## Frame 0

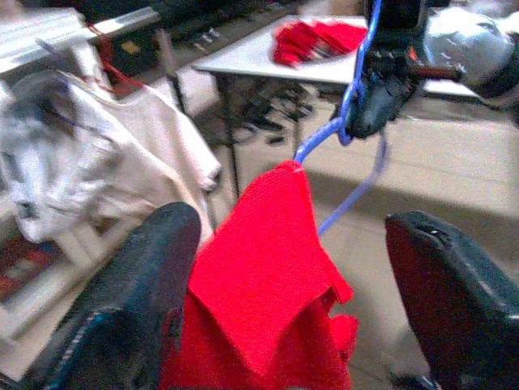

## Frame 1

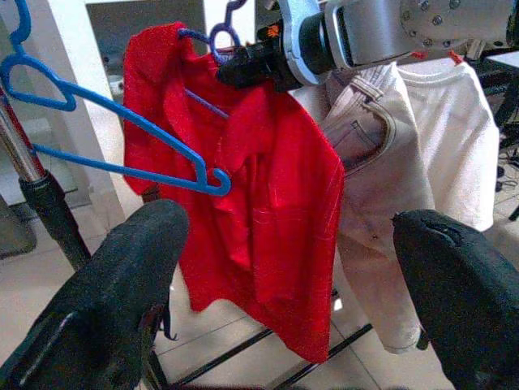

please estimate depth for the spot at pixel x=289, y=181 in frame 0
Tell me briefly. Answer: Roughly 0.127 m.
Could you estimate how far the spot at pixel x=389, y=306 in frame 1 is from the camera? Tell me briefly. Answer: Estimated at 0.499 m.
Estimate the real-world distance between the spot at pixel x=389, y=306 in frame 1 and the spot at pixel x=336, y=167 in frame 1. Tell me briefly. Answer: Around 0.279 m.
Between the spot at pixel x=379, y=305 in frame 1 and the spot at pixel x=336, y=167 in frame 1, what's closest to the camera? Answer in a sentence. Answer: The spot at pixel x=336, y=167 in frame 1 is closer to the camera.
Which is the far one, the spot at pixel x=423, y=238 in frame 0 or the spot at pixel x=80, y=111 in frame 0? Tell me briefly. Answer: The spot at pixel x=80, y=111 in frame 0 sits farther back.
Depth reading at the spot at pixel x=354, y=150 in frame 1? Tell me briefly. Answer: 0.402 m.
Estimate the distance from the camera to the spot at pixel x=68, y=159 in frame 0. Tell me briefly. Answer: It's roughly 0.707 m from the lens.
